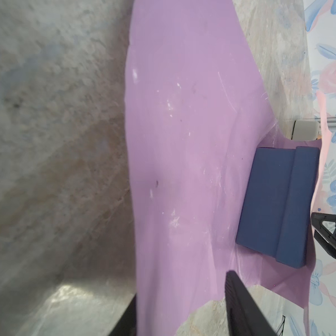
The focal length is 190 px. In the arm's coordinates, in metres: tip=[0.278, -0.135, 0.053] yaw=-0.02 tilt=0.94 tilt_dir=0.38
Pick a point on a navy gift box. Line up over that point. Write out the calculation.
Navy gift box: at (273, 204)
Where the gripper would land: (138, 250)
Gap right in the picture ≈ 0.167 m
Gap up in the picture ≈ -0.006 m (as if seen from straight overhead; perspective puts the point's pixel above the landing spot)
Picture right, in the arm's axes = (cos(yaw), sin(yaw)) = (cos(-0.02), sin(-0.02)) = (1.000, -0.020)
Picture up, in the arm's axes = (-sin(yaw), cos(yaw)) = (0.020, 1.000)
Move = gap right * picture right + gap up * picture up = 0.167 * (1.000, -0.020) + (-0.006) * (0.020, 1.000) = (0.167, -0.009) m
Goal = tip + move = (0.278, -0.135) + (0.167, -0.009) = (0.445, -0.144) m
Distance to move = sqrt(0.167^2 + (-0.009)^2) = 0.167 m
Lined up to begin with (within 0.02 m)? 0.167 >= 0.02, so no
